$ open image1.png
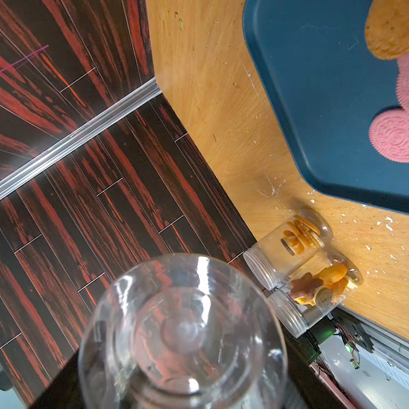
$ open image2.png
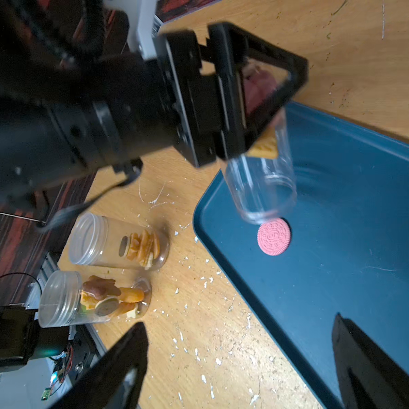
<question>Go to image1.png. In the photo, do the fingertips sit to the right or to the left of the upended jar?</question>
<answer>Left.</answer>
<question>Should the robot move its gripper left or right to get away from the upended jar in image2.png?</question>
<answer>Right.</answer>
